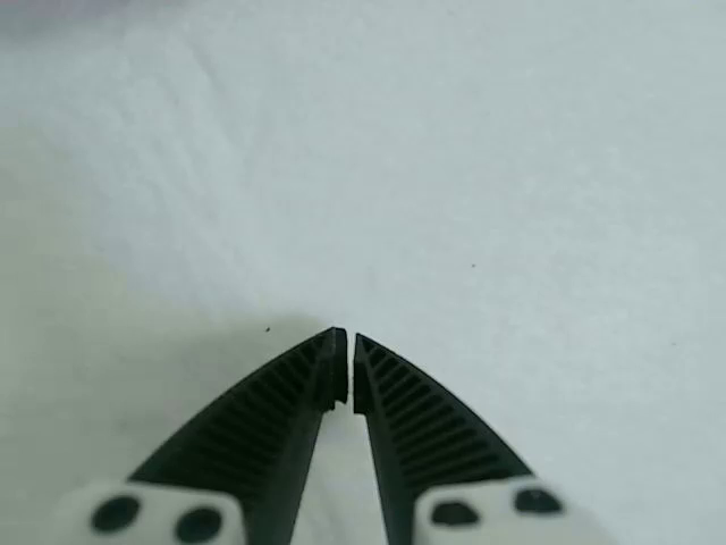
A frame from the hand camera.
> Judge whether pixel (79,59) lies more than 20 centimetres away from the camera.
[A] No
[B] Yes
A
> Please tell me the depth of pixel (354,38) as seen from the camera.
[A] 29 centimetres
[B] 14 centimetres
B
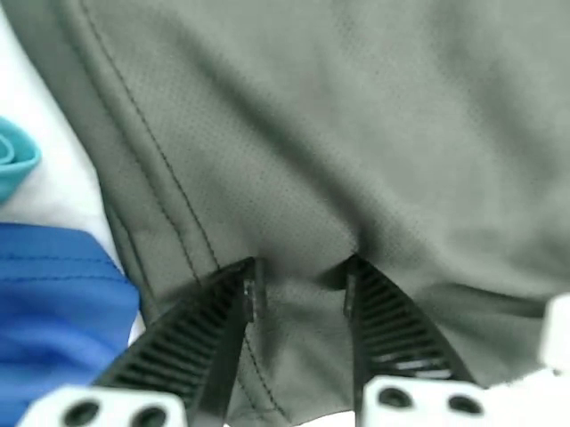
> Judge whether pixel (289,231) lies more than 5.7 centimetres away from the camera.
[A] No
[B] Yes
B
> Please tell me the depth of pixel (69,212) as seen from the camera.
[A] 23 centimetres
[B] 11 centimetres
B
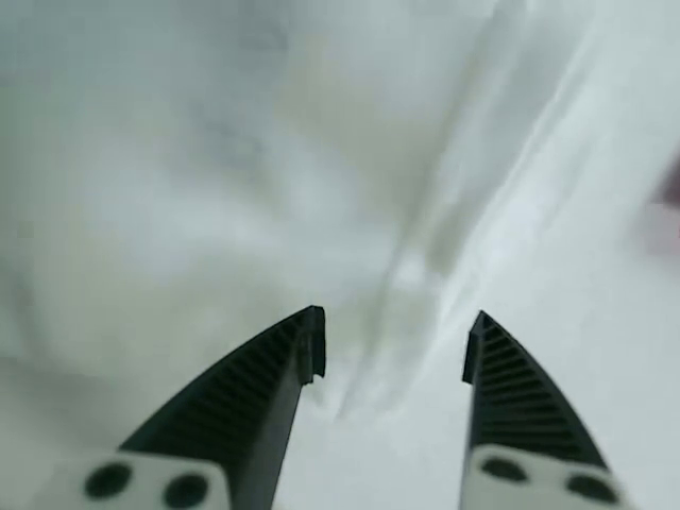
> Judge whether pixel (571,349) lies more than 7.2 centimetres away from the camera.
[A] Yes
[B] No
A
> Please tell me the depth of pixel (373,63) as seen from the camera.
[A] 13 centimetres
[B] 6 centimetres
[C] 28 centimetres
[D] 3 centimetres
A
